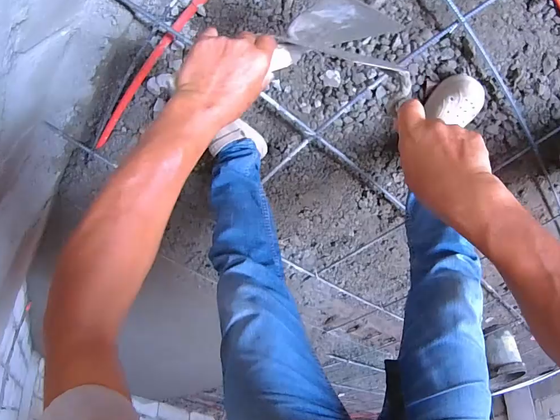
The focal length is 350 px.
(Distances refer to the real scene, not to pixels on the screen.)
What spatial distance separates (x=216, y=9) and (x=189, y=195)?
50.2 cm

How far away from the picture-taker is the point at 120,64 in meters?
0.69

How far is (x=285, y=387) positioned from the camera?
45.8 centimetres

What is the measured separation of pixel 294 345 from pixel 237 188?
344mm

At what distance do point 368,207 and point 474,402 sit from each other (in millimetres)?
675

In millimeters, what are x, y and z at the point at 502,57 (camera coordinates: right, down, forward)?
(469, -345, 583)

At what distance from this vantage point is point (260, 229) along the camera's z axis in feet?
2.19

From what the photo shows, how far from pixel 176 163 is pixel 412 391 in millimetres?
424

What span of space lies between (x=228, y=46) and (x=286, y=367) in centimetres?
43.4

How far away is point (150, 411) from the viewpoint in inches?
117.13

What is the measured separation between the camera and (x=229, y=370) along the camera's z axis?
1.670 feet

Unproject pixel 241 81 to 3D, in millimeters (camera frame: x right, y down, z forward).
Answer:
(-42, -126, 324)

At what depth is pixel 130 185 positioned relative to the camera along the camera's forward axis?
26.8 cm

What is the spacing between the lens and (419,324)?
1.591 feet

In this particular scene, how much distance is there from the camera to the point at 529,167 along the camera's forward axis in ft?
2.69

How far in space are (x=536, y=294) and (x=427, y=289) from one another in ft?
0.95

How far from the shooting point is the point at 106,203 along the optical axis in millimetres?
257

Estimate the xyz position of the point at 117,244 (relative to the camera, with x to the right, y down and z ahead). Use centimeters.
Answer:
(-13.1, 2.5, 25.2)
